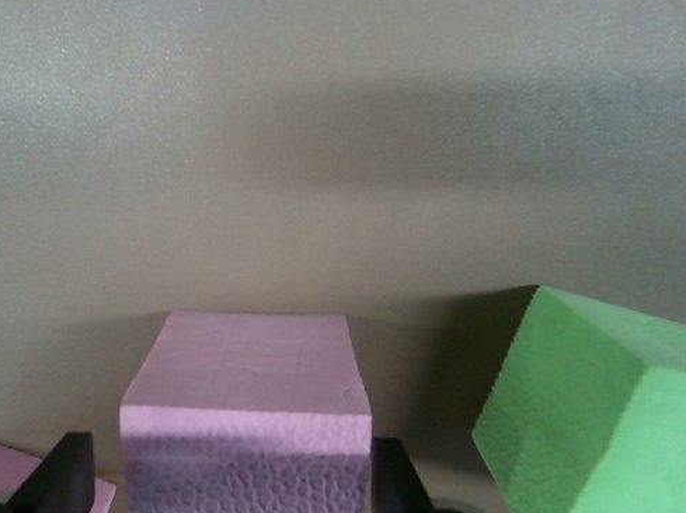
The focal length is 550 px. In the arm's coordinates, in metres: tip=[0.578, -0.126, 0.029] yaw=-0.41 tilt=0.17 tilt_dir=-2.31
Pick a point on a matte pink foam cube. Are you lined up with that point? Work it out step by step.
Matte pink foam cube: at (246, 477)
Spot straight below the gripper: (232, 470)
Offset right in the image ≈ 0.006 m
Offset up in the image ≈ 0.018 m
Image right, in the arm's axes = (cos(yaw), sin(yaw)) = (cos(-0.41), sin(-0.41)) = (0.917, -0.399)
Image up, in the arm's axes = (-sin(yaw), cos(yaw)) = (0.399, 0.917)
Move = offset right * image right + offset up * image up = 0.006 * (0.917, -0.399) + 0.018 * (0.399, 0.917) = (0.013, 0.014) m
New position = tip + move = (0.578, -0.126) + (0.013, 0.014) = (0.591, -0.112) m
Length of the move = sqrt(0.013^2 + 0.014^2) = 0.019 m
Lined up (within 0.02 m)? 0.019 < 0.02, so yes
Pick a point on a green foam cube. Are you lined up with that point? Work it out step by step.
Green foam cube: at (608, 421)
Spot straight below the gripper: (232, 470)
Offset right in the image ≈ 0.094 m
Offset up in the image ≈ 0.030 m
Image right, in the arm's axes = (cos(yaw), sin(yaw)) = (cos(-0.41), sin(-0.41)) = (0.917, -0.399)
Image up, in the arm's axes = (-sin(yaw), cos(yaw)) = (0.399, 0.917)
Move = offset right * image right + offset up * image up = 0.094 * (0.917, -0.399) + 0.030 * (0.399, 0.917) = (0.098, -0.010) m
New position = tip + move = (0.578, -0.126) + (0.098, -0.010) = (0.676, -0.136) m
Length of the move = sqrt(0.098^2 + (-0.010)^2) = 0.099 m
Lined up (within 0.02 m)? 0.099 >= 0.02, so no
